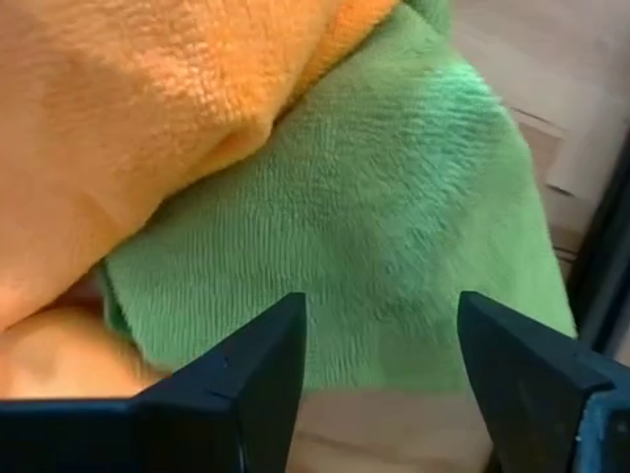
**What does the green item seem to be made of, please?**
Soft, fuzzy fabric

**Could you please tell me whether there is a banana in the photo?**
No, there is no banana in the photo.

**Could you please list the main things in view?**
Orange cloth, green cloth, black gripper fingers, wooden-looking surface

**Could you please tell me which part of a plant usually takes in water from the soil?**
The roots usually take in water from the soil.

**how far sideways is the green towel seen at (353, 225) from the tool tip**
Estimate: 0.9 cm to the left.

**Please estimate the fingertips' distance from the point seen at (91, 118).**
roughly 8.2 cm

**What's the range from the camera to the green towel seen at (353, 225)?**
Close to 11.0 cm.

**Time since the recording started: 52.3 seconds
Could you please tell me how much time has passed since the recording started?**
52.3 seconds

